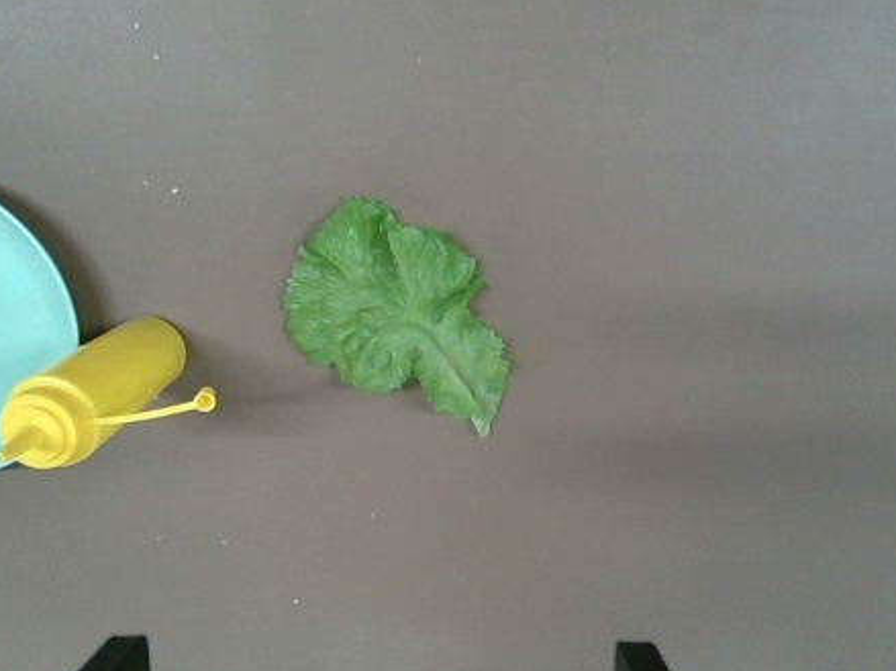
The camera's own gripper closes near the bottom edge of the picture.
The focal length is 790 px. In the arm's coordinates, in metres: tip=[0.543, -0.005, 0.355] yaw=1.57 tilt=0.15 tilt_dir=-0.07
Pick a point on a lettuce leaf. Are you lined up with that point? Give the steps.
Lettuce leaf: pixel (392, 313)
Spot straight below the gripper: (424, 325)
Offset right in the image ~ -0.020 m
Offset up in the image ~ 0.008 m
Image right, in the arm's axes = (cos(yaw), sin(yaw)) = (cos(1.57), sin(1.57)) = (0.001, 1.000)
Image up, in the arm's axes = (-sin(yaw), cos(yaw)) = (-1.000, 0.001)
Move = offset right * image right + offset up * image up = -0.020 * (0.001, 1.000) + 0.008 * (-1.000, 0.001) = (-0.008, -0.020) m
New position = tip + move = (0.543, -0.005) + (-0.008, -0.020) = (0.535, -0.025) m
Distance to move = sqrt((-0.008)**2 + (-0.020)**2) = 0.022 m
Lined up (within 0.02 m)? 0.022 >= 0.02, so no
